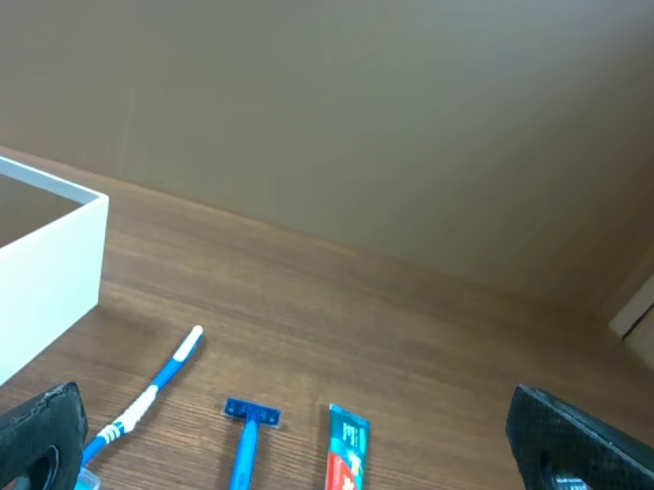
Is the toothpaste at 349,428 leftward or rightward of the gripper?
Right

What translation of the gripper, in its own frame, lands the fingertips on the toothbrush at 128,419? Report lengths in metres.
0.113 m to the left, 0.144 m down, 0.133 m forward

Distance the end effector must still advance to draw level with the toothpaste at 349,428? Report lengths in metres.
0.169 m

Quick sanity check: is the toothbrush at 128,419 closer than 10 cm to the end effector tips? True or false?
False

